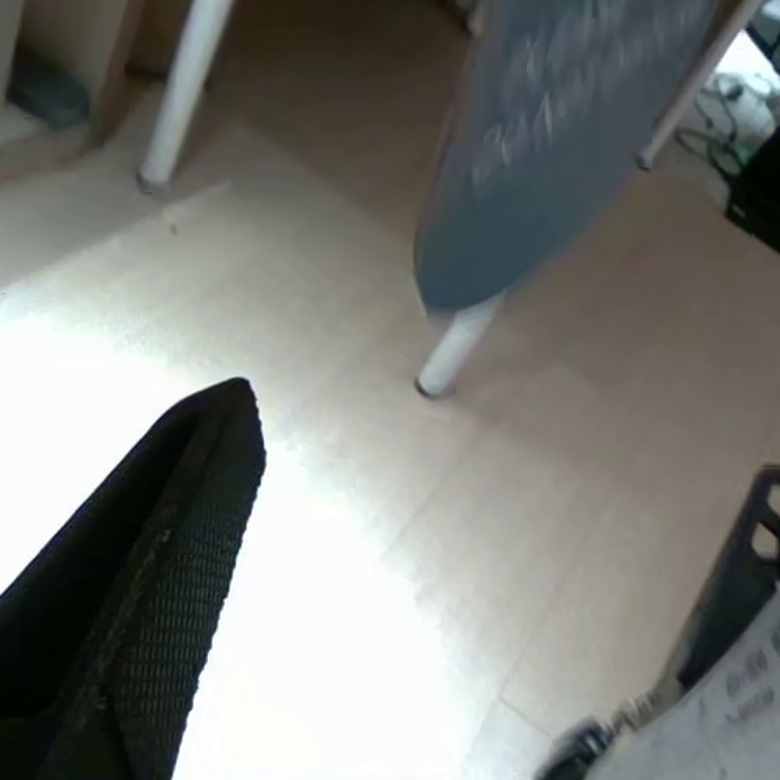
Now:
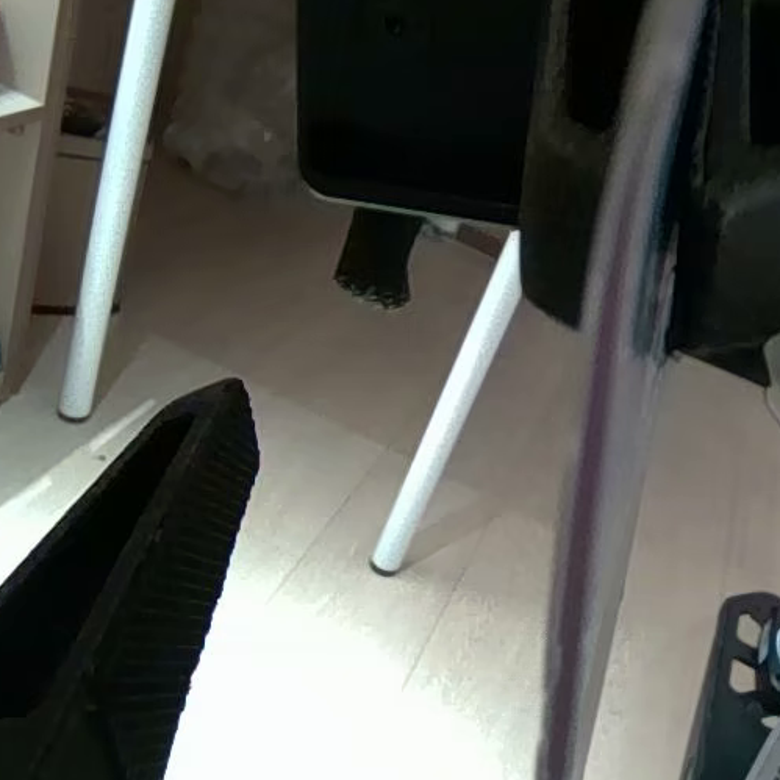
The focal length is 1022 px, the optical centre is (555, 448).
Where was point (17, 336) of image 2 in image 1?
[108, 92]
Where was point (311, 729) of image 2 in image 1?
[336, 526]
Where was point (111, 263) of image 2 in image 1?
[211, 33]
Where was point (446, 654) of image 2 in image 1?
[474, 483]
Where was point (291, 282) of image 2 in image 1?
[380, 91]
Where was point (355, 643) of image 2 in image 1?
[389, 455]
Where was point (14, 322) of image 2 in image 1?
[107, 78]
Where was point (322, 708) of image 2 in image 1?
[349, 510]
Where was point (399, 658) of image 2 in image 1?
[428, 478]
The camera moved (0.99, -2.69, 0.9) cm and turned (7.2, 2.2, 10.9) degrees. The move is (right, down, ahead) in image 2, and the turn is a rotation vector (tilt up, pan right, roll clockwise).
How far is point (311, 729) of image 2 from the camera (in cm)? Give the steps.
Match in image 1: (336, 526)
Lens distortion: small
Corrected for the turn = (336, 526) rotated by (-7.2, -2.2, -10.9) degrees = (322, 703)
Disparity in y = 703 - 729 = -26 px
Pixels from centre = 703 - 448 = 255 px
Depth = (focal length * move down - pixels from centre * move ahead) / disparity = (1022 * (-2.69) - 255 * 0.9) / (-26) = (-2749.18 - 229.5) / (-26) = -2978.68 / (-26) = 114.6 cm
